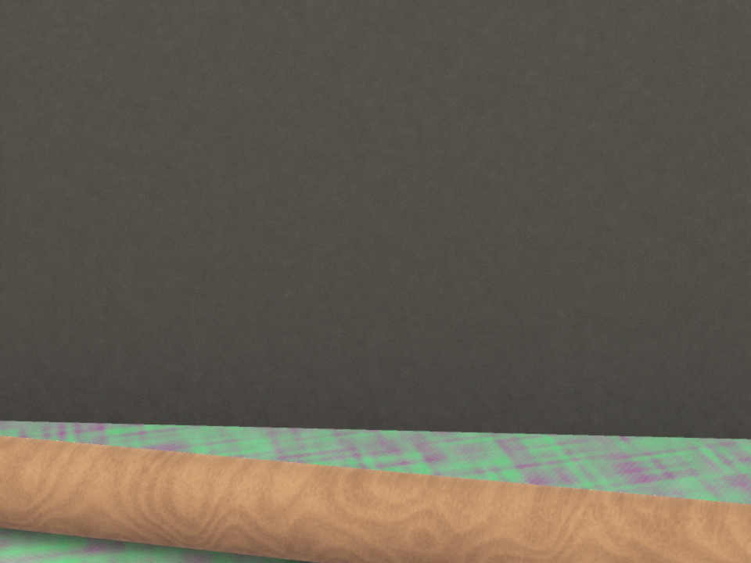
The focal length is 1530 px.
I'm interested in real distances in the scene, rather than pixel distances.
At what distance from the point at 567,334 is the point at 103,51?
16.0 centimetres

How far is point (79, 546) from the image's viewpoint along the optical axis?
15.93 inches

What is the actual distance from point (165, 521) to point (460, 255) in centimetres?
12.2

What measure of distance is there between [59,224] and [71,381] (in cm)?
5.1

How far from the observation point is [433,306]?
1.503 ft

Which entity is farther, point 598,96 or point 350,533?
point 598,96

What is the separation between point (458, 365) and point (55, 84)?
0.481 feet

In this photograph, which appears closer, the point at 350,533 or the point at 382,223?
the point at 350,533

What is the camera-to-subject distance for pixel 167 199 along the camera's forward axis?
45.9 centimetres

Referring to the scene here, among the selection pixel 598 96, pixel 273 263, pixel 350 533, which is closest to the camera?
pixel 350 533

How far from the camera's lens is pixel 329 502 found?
37.7cm

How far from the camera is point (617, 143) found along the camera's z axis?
0.436 m

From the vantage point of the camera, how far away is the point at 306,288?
46.2 centimetres

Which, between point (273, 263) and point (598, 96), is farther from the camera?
point (273, 263)

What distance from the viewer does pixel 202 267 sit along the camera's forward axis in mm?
464

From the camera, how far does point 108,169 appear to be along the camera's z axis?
459mm

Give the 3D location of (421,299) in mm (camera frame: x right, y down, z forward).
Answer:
(14, 6, 458)

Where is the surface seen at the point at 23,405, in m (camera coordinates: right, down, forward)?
(-0.112, 0.040, 0.487)

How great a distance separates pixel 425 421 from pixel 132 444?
0.296 ft

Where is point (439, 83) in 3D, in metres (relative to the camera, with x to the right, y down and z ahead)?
(0.018, -0.057, 0.437)

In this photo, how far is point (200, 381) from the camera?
18.74 inches

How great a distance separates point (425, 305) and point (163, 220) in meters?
0.083

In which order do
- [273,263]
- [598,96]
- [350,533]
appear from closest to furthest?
1. [350,533]
2. [598,96]
3. [273,263]
